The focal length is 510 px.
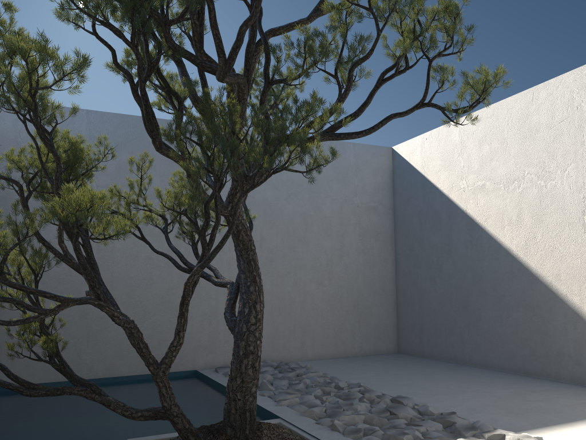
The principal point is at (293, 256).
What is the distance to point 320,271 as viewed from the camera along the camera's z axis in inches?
247

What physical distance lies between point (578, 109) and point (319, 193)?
2938 mm

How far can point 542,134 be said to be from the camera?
187 inches

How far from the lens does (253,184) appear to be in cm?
215

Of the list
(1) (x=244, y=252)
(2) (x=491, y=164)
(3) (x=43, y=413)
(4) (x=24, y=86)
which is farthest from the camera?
(2) (x=491, y=164)

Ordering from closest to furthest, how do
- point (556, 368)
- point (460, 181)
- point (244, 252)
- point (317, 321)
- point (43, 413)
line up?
point (244, 252) < point (43, 413) < point (556, 368) < point (460, 181) < point (317, 321)

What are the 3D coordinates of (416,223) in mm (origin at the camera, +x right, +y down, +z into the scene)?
(1553, -416, 6374)

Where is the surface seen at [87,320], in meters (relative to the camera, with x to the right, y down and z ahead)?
(-2.08, 0.64, 5.11)

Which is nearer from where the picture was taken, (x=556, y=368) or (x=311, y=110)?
(x=311, y=110)

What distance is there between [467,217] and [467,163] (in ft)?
1.98

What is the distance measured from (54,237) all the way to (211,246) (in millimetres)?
3376

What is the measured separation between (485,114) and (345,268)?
2402 millimetres

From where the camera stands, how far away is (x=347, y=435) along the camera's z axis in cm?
299

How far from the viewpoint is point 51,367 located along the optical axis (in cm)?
495

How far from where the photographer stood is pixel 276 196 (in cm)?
608

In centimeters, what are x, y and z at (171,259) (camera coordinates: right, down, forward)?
(-76, 2, 317)

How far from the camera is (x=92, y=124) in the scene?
525 cm

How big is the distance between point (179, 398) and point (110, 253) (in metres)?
1.80

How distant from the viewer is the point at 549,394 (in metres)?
4.03

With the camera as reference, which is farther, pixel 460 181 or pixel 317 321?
pixel 317 321

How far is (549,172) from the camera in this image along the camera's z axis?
467 cm

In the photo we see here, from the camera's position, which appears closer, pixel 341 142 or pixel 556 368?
pixel 556 368

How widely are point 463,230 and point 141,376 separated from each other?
3.82 m
